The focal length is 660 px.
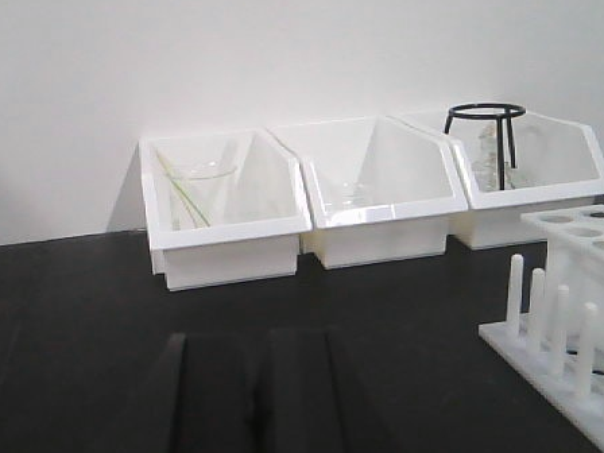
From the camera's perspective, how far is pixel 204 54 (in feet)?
2.578

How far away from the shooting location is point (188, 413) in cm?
9.2

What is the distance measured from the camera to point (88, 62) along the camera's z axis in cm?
75.5

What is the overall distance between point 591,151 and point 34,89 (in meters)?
0.612

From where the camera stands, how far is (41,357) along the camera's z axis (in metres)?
0.532

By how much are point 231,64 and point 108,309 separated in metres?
0.344

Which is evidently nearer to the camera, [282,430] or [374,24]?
[282,430]

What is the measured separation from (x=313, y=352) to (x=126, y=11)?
72.6 centimetres

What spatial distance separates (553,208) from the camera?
2.309 feet

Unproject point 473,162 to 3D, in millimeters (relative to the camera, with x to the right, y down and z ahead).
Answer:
(191, -72, 765)

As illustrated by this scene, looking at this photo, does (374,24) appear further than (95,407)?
Yes

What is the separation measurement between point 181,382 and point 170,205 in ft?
1.922

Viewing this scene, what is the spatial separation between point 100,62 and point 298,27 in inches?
9.42

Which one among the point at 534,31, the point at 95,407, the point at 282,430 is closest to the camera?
the point at 282,430

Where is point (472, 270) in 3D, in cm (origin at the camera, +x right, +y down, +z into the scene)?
(16.4, 4.2, 66.4)

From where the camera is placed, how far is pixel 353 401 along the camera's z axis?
3.72 inches

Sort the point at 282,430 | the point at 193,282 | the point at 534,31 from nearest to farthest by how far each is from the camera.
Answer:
the point at 282,430 < the point at 193,282 < the point at 534,31

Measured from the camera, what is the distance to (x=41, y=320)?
597 millimetres

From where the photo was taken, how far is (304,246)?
2.321ft

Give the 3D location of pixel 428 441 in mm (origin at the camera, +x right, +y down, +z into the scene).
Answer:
(77, 132, 422)

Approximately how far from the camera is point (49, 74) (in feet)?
2.458

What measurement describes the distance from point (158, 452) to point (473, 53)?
86.3 cm
